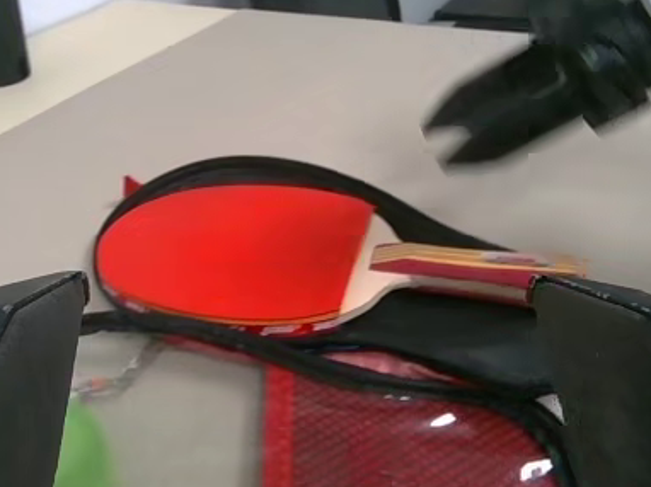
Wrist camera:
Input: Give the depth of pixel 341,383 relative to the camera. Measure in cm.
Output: Around 28.4 centimetres.
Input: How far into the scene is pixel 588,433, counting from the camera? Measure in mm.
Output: It's about 90 millimetres away.
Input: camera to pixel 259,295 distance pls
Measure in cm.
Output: 33.3 centimetres, roughly.
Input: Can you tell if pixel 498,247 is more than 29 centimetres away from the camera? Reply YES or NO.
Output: YES
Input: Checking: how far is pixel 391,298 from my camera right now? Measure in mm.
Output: Estimated at 341 millimetres.
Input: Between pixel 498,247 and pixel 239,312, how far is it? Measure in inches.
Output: Straight line: 6.0 inches.
